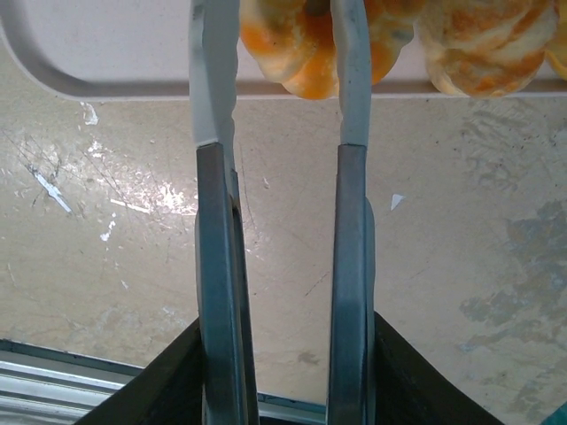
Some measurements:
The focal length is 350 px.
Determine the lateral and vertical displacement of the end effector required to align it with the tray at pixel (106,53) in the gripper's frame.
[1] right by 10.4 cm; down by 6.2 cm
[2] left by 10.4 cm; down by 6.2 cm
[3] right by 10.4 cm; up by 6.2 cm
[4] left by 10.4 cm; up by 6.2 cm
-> 4
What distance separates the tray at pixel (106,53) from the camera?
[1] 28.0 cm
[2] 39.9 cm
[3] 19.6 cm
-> 3
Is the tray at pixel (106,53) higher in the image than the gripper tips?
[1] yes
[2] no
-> 1
